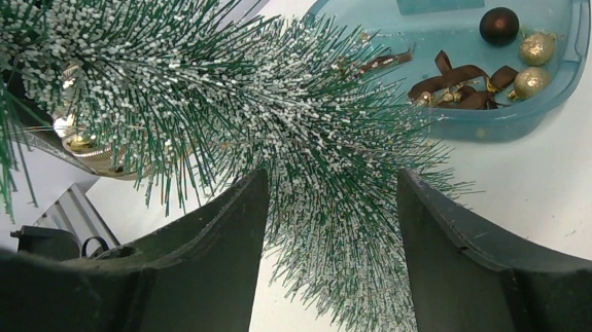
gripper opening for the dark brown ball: 2 inches.
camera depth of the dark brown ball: 20 inches.
